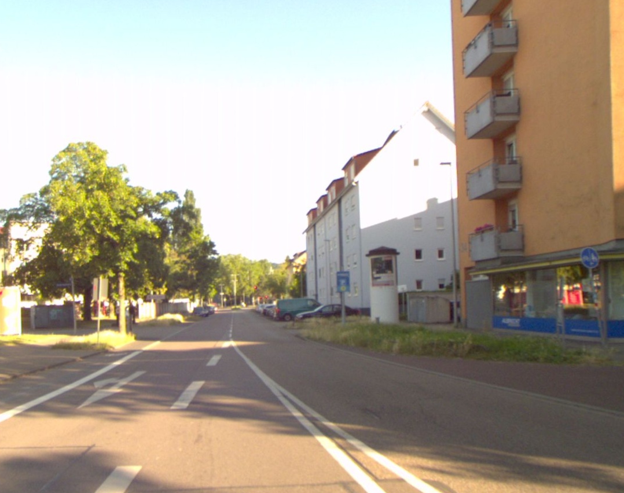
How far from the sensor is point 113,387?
10528mm

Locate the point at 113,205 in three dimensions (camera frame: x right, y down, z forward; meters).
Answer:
(-8.99, -1.89, 22.61)

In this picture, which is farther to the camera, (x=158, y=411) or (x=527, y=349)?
(x=527, y=349)

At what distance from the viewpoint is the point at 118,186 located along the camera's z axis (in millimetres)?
23368

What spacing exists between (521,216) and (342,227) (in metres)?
36.2

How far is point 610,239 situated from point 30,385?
17167mm

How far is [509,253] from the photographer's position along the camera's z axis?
23.3 m

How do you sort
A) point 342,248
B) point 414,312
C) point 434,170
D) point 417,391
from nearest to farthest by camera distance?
1. point 417,391
2. point 414,312
3. point 434,170
4. point 342,248

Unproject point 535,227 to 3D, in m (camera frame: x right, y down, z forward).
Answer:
(8.22, -0.59, 22.73)

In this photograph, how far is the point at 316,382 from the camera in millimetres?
11298

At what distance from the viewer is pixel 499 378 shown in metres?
12.1

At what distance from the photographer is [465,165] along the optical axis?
29.1 meters

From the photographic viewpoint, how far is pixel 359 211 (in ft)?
163

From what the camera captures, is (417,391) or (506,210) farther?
(506,210)

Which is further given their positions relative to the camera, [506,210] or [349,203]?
[349,203]

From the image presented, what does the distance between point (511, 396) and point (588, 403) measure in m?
1.11

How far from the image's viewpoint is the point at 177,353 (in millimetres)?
18357

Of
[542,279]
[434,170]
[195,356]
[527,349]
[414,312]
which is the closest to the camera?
[527,349]

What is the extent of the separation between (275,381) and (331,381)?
4.17 ft

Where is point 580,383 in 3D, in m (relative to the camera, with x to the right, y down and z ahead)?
(5.06, 2.76, 11.33)

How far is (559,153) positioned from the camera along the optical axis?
21.4 m

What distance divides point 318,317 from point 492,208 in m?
11.9

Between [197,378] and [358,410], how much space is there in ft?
16.2
